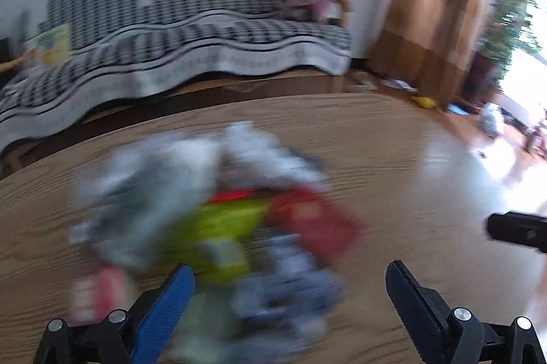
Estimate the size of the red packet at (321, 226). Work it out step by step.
Real size: about 8.4 cm
Opposite edges: (282, 193), (348, 249)
Size in pixels = sqrt((348 - 282)^2 + (249 - 193)^2) = 87 px
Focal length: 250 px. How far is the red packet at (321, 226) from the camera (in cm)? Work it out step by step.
Depth = focal length * real size / size in pixels = 250 * 8.4 / 87 = 24.1 cm
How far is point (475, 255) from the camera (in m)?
0.24
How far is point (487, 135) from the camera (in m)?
1.58
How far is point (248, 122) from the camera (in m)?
0.38
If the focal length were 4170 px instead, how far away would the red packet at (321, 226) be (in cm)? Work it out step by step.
Depth = focal length * real size / size in pixels = 4170 * 8.4 / 87 = 402.6 cm
